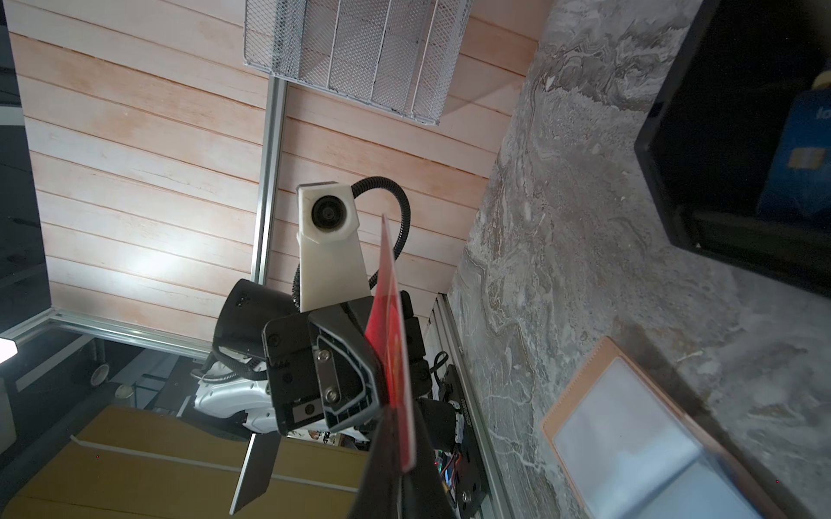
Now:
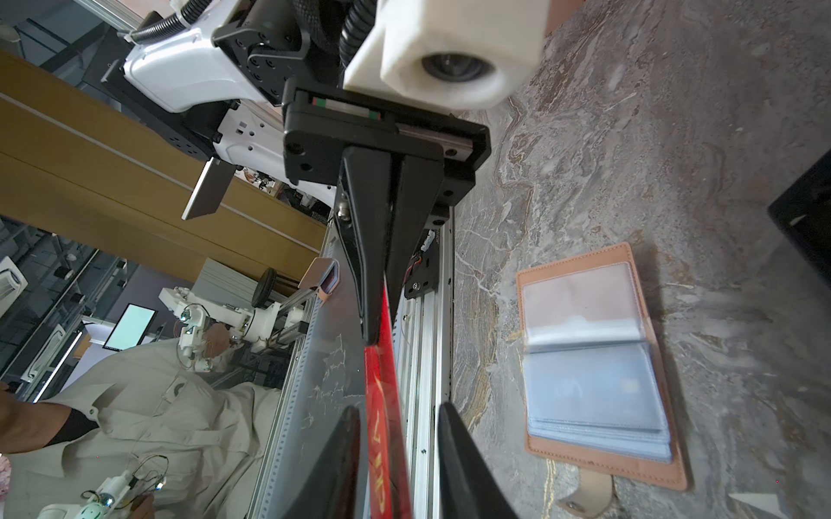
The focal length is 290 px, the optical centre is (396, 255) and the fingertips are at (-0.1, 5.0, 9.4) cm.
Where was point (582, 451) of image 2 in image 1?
out of view
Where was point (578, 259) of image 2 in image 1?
[580, 378]
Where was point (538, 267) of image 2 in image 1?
[554, 407]
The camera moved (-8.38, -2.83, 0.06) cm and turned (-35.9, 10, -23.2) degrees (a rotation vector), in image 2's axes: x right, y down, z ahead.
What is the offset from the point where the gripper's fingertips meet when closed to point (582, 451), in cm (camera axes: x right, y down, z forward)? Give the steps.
Same point in image 1: out of view, so can't triangulate
Depth: about 21.8 cm
Right of the camera: about 14.1 cm
Down from the camera: about 13.9 cm
From the fingertips = (right, down, depth) - fingertips = (14.1, 13.9, 21.8) - (-0.1, 5.0, 9.4) = (14.2, 8.9, 12.4) cm
Between the fingers? no
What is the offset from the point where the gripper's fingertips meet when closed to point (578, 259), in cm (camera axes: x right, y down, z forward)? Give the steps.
Same point in image 1: (580, 378)
Lens distortion: small
Corrected for the turn = (580, 378) rotated by (35.9, -10, 23.2) degrees = (483, 233)
Parallax in x = 483 - 578 = -95 px
Pixels from centre = 483 - 396 = 87 px
Depth = (focal length * move right - pixels from centre * move ahead) / parallax = (290 * (-8.38) - 87 * 0.06) / (-95) = (-2430.2 - 5.22) / (-95) = -2435.42 / (-95) = 25.6 cm
Right of the camera = (x - centre x) * depth / focal length = (578 - 396) * 25.6 / 290 = 16.1 cm
Down from the camera = (y - centre y) * depth / focal length = (259 - 255) * 25.6 / 290 = 0.4 cm
From the fingertips = (right, down, depth) - fingertips = (16.1, 0.4, 25.6) - (-0.1, 5.0, 9.4) = (16.2, -4.6, 16.2) cm
Between the fingers? no
